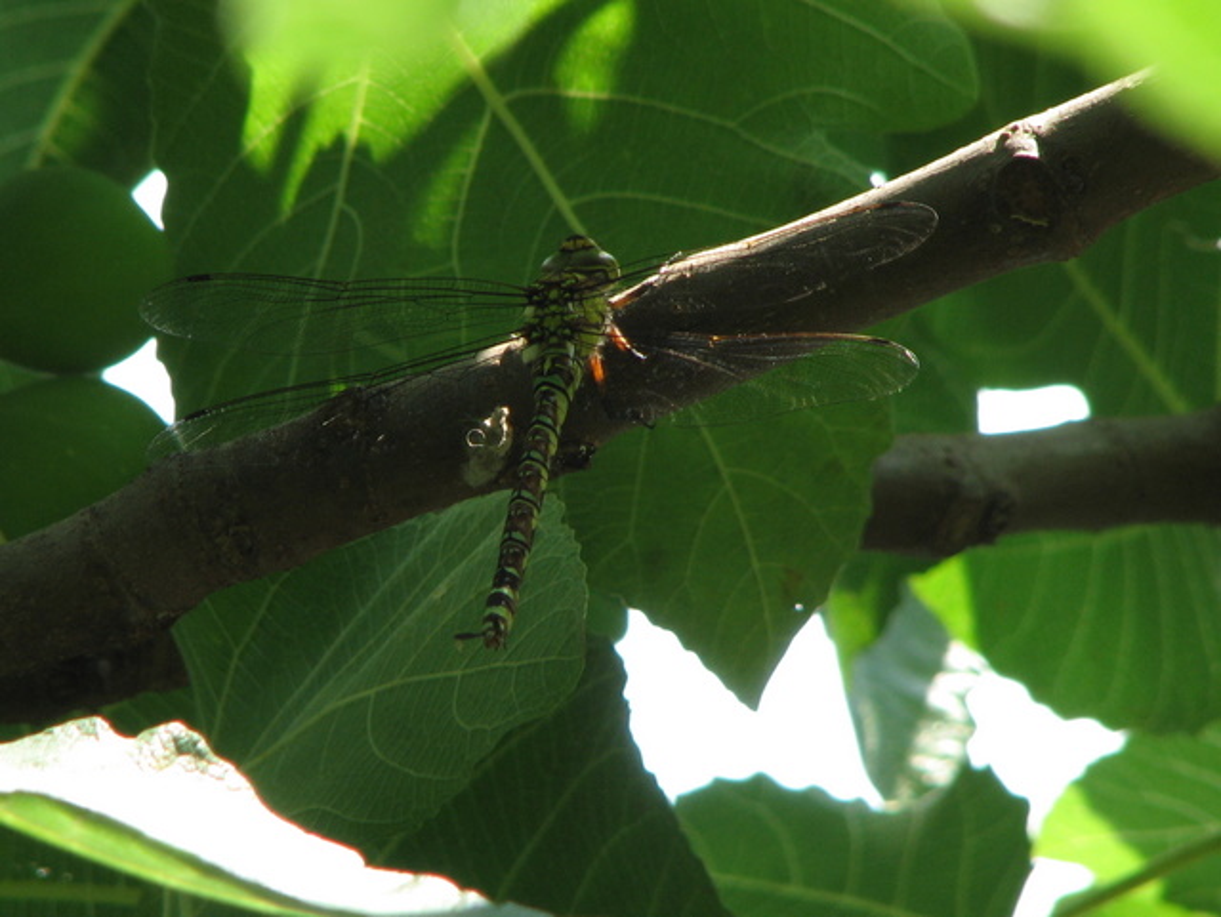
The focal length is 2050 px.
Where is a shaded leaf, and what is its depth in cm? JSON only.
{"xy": [382, 672], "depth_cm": 25.7}
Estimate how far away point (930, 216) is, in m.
0.231
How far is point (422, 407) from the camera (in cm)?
23.9
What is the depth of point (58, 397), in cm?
28.1
